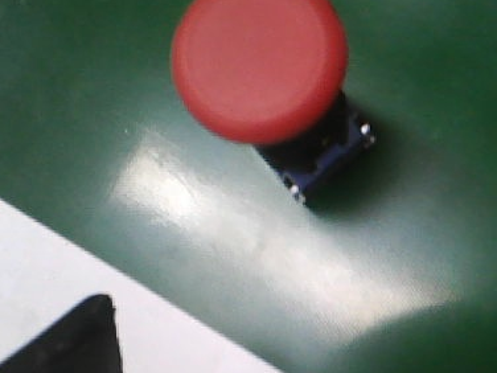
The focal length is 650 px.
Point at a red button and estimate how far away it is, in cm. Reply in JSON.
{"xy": [258, 45], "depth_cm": 13.2}
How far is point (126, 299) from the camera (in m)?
0.28
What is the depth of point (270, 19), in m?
0.13
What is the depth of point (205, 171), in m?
0.21
